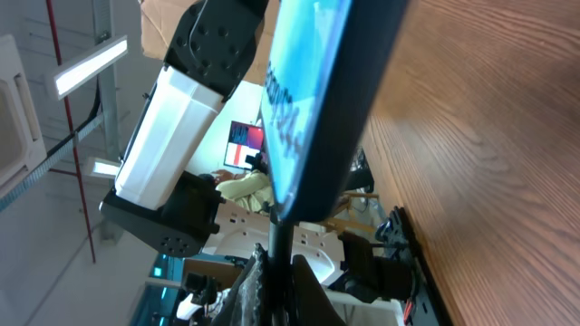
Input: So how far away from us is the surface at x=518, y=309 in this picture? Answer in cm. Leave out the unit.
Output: 32.1
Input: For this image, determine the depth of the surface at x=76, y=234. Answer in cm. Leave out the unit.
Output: 407.2
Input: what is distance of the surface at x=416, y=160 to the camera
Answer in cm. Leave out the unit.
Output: 57.2
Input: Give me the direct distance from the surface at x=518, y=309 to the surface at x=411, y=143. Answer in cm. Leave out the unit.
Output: 34.7
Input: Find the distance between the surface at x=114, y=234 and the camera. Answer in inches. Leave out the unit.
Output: 178.3
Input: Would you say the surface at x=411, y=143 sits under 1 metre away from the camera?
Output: Yes.
